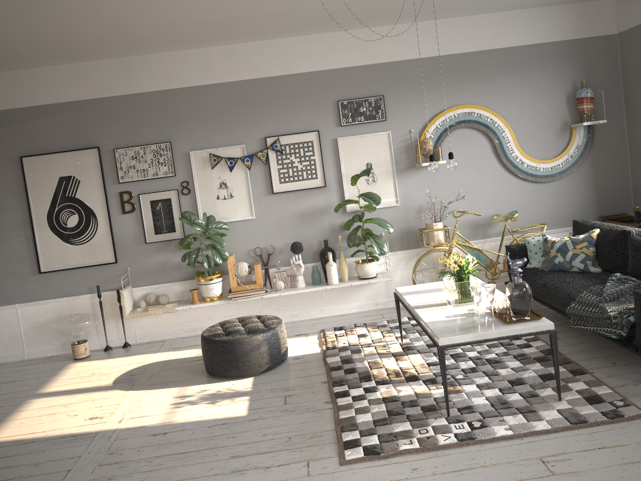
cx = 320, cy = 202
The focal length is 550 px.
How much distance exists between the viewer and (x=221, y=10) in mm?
4583

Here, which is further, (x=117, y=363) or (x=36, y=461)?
(x=117, y=363)

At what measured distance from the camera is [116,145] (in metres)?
5.80

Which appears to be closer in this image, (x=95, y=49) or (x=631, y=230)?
(x=631, y=230)

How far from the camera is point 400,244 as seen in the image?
237 inches

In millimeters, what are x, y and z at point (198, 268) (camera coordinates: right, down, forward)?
(-1303, 710, 5926)

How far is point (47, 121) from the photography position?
5.76 m

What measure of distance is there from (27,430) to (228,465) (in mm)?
1820

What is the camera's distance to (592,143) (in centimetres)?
606

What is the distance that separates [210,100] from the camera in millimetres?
5825

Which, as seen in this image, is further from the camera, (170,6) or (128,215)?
(128,215)

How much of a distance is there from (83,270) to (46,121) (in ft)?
5.26

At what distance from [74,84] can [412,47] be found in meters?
3.56

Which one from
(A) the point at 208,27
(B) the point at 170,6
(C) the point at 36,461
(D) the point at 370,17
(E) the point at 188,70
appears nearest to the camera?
(C) the point at 36,461

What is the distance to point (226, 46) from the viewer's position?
5799mm

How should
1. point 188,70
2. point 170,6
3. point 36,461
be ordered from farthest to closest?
point 188,70 → point 170,6 → point 36,461

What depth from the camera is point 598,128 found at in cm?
605

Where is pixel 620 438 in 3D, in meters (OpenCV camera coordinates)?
(1.58, 1.24, 2.92)

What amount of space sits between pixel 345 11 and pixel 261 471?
3.87 metres

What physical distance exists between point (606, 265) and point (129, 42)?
472 centimetres

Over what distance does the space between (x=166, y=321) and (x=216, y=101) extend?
2405 mm

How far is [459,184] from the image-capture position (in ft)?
19.7

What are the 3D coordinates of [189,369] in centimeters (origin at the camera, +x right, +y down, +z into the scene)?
(-115, 147, 487)
